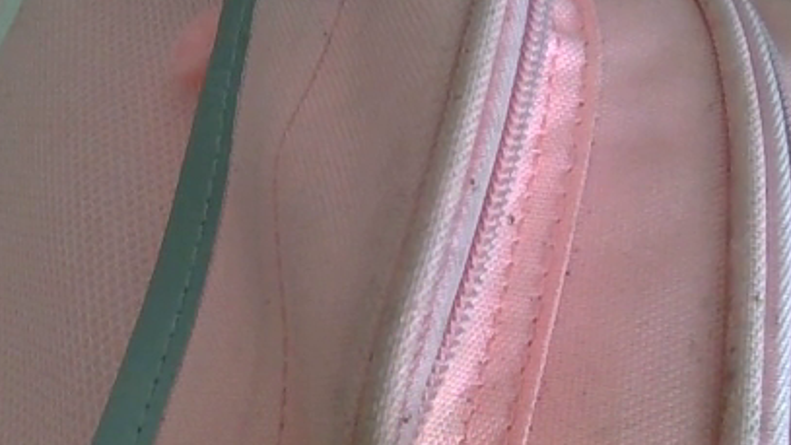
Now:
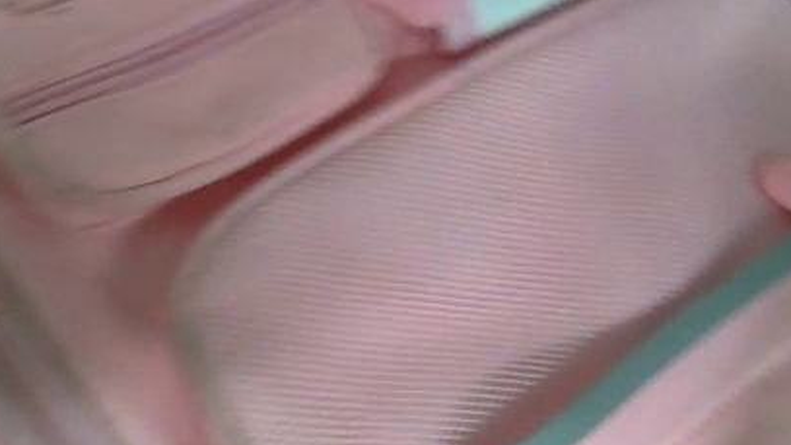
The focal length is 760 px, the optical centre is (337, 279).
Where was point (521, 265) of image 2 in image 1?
out of view
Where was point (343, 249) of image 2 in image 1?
out of view
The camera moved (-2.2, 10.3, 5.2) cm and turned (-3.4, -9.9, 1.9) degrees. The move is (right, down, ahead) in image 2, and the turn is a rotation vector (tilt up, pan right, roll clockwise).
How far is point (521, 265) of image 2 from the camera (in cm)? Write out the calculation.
In image 1: out of view, so can't triangulate
Estimated depth ≈ 20.9 cm
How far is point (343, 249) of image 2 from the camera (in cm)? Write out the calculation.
In image 1: out of view, so can't triangulate
Estimated depth ≈ 20.1 cm
